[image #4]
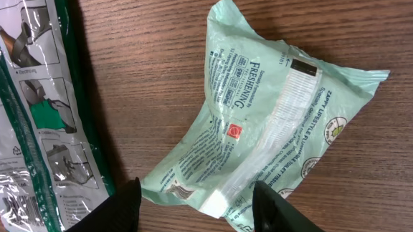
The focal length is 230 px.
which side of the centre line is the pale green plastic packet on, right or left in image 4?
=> Right.
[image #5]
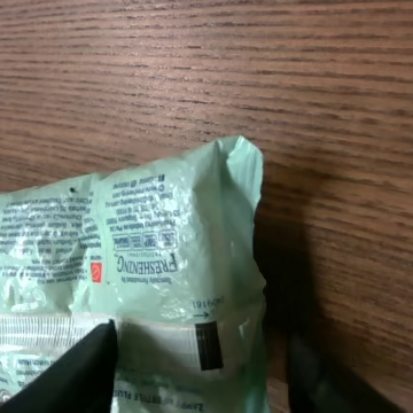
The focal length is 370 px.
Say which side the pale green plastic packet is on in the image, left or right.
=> Left.
